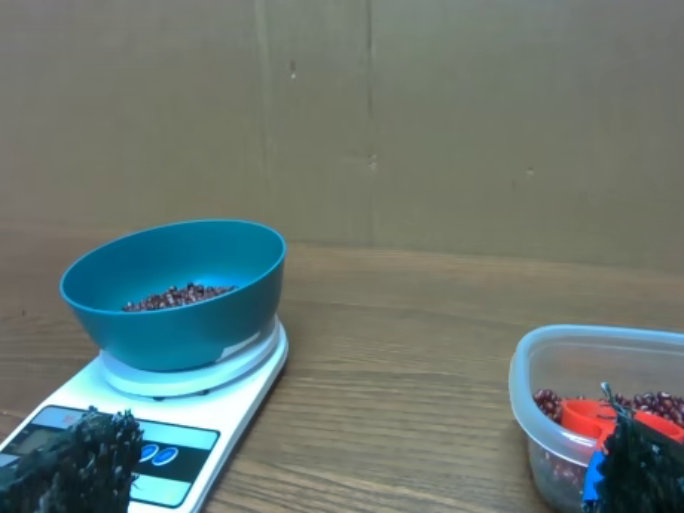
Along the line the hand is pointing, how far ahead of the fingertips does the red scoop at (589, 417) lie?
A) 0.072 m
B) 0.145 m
B
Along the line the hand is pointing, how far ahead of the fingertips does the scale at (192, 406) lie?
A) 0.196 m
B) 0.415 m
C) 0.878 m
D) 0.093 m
A
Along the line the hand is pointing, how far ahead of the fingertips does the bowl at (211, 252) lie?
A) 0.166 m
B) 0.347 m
B
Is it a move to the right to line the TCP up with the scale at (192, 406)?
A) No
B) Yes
A
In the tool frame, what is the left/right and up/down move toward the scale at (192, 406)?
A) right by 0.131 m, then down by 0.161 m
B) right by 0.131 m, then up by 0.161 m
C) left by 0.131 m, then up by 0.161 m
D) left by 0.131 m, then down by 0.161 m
D
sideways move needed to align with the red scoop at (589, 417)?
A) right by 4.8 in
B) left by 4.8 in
A
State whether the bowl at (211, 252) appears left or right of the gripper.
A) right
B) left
B
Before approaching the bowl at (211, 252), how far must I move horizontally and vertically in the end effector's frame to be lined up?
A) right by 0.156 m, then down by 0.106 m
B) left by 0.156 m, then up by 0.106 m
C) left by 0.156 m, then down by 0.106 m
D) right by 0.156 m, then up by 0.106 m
C
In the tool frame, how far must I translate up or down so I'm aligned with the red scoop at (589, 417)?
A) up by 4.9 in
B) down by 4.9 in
B
